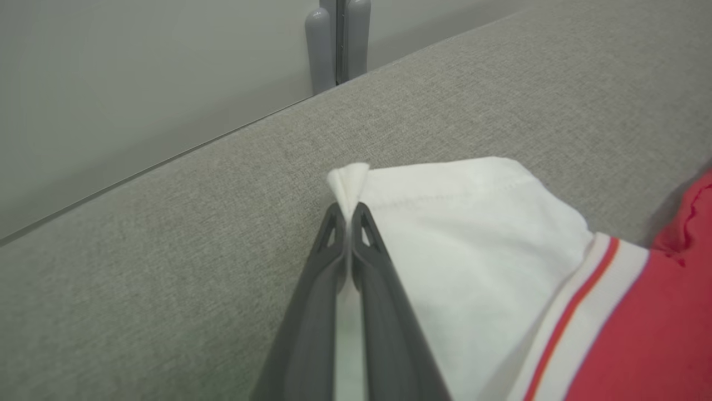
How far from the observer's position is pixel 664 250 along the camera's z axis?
0.117 metres

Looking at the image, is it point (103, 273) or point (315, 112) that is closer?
point (103, 273)

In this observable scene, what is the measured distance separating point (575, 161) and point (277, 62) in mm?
386

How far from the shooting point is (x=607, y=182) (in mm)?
134

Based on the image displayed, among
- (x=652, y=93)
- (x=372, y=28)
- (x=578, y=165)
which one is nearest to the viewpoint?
(x=578, y=165)

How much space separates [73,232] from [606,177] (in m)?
0.264

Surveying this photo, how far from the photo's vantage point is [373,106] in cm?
15.8

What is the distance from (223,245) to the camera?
119mm

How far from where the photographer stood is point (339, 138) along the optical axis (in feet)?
0.479

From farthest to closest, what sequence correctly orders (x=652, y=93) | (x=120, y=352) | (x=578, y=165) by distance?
(x=652, y=93) > (x=578, y=165) > (x=120, y=352)

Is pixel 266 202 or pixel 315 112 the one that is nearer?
pixel 266 202

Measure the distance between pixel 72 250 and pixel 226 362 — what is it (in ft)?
0.307

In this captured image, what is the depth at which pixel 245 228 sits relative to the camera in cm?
12.2

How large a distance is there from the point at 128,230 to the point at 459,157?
0.537 ft

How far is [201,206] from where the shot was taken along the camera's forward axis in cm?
12.9

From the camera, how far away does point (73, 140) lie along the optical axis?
1.123 feet

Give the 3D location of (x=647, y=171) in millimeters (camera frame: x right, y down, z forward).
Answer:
(152, -12, 137)

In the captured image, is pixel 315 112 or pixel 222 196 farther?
pixel 315 112

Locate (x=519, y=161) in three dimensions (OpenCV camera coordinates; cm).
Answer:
(8.2, -1.6, 13.8)

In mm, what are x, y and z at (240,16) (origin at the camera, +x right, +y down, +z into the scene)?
(-139, -212, 320)

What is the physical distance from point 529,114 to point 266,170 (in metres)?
0.148

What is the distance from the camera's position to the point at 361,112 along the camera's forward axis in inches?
6.13

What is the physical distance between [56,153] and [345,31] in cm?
42.9
